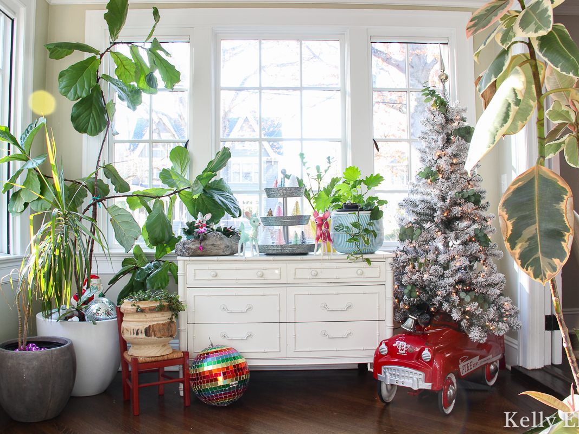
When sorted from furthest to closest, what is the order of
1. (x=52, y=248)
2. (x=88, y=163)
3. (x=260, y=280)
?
(x=88, y=163)
(x=260, y=280)
(x=52, y=248)

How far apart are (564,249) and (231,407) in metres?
1.87

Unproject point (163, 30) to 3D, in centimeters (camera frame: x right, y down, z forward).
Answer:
(-88, -129, 265)

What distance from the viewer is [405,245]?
91.5 inches

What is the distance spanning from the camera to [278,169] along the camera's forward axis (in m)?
2.78

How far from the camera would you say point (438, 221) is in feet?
7.40

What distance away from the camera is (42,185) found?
7.01 feet

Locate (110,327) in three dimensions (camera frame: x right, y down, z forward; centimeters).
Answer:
(-100, 62, 213)

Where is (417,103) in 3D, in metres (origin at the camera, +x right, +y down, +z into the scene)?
(0.93, -0.82, 2.82)

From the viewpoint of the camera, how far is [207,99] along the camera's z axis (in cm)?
267

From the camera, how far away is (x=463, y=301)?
2130 millimetres

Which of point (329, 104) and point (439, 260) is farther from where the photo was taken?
point (329, 104)

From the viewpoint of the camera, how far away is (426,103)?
2.85 m

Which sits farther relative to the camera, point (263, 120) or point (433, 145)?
point (263, 120)

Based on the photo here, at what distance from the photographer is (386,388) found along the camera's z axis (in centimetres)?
203

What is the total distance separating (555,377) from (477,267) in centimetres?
74

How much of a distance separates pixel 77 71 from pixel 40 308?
1.49m

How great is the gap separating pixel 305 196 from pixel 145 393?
4.93ft

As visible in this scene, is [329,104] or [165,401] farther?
[329,104]

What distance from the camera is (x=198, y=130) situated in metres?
2.65

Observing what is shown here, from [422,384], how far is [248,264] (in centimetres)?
106

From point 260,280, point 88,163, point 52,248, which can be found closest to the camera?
point 52,248

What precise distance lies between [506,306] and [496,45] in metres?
1.76
